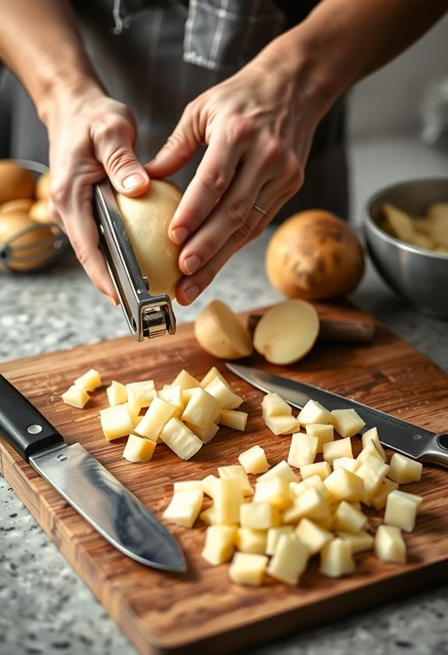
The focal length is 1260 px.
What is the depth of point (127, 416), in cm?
96.4
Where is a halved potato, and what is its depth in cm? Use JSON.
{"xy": [287, 331], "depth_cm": 108.2}
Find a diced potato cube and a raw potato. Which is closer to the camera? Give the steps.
Diced potato cube: at (288, 560), depth: about 82.7 cm
Raw potato: at (154, 235), depth: about 95.3 cm
Depths: 82.7 < 95.3
Closer: diced potato cube
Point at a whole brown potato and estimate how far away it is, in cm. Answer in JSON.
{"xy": [314, 256], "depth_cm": 112.6}
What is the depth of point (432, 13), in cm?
110.9
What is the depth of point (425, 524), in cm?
88.7
